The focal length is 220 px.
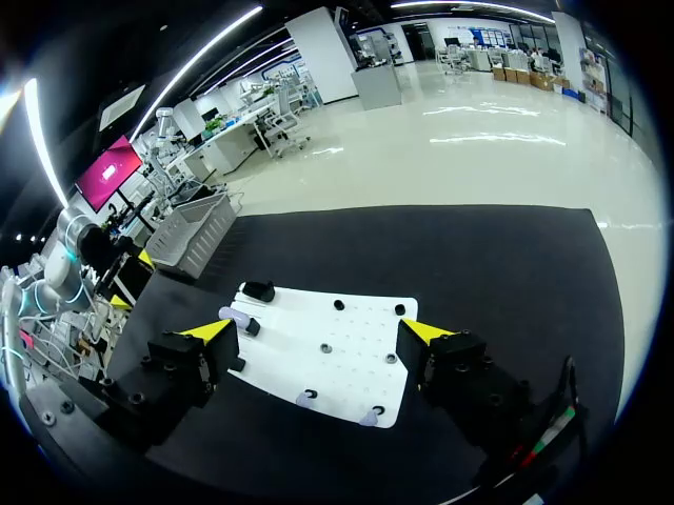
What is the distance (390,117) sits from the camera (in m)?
2.81

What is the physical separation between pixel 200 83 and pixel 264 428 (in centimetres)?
636.1

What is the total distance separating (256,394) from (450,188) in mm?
1669

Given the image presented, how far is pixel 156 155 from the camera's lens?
6.562ft

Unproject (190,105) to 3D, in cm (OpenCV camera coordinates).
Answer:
(-330.9, -345.8, 392.9)

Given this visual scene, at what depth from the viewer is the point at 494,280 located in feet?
0.73

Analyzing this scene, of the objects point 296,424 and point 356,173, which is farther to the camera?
point 356,173

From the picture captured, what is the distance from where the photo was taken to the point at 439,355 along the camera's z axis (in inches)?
2.53

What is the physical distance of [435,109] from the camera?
249.2cm

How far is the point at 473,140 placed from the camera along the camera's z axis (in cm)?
170.1

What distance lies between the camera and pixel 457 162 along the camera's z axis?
1.58m

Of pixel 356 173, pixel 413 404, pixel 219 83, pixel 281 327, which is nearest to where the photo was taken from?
pixel 413 404

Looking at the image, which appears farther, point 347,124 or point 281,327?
point 347,124

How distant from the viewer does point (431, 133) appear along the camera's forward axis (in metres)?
2.07

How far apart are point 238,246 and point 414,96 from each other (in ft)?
14.22

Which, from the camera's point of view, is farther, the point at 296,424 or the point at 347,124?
the point at 347,124

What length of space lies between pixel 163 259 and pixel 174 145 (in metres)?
2.69

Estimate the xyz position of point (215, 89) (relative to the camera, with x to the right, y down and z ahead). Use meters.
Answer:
(-2.961, -4.239, 4.401)

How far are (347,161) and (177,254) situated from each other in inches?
80.36

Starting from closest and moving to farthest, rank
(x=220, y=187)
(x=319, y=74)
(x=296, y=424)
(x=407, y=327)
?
1. (x=407, y=327)
2. (x=296, y=424)
3. (x=220, y=187)
4. (x=319, y=74)

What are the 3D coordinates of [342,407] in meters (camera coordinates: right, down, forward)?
(0.020, 0.179, 0.199)

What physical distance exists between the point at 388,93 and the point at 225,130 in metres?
2.83

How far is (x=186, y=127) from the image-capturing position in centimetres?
404.9
